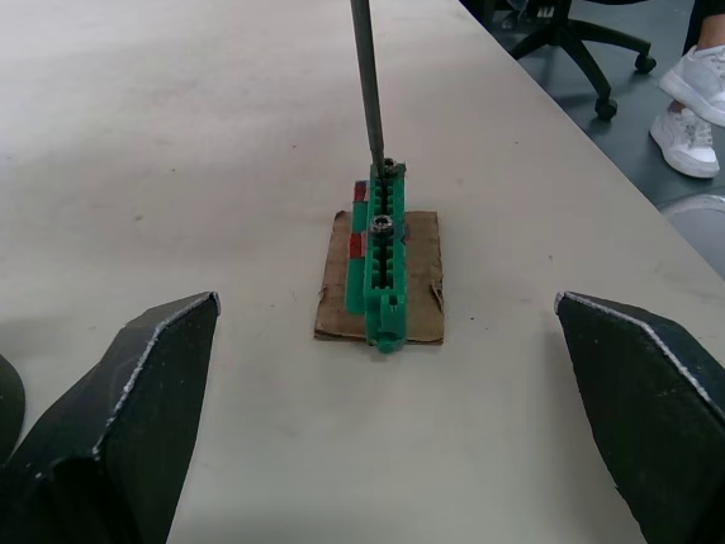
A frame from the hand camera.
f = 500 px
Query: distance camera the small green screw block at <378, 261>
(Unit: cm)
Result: 10.8 centimetres
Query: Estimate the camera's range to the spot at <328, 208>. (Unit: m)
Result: 0.137 metres
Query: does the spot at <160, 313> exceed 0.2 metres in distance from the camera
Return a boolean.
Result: false
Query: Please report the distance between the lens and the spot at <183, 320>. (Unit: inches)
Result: 3.3 inches
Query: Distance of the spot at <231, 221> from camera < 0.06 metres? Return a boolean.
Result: false
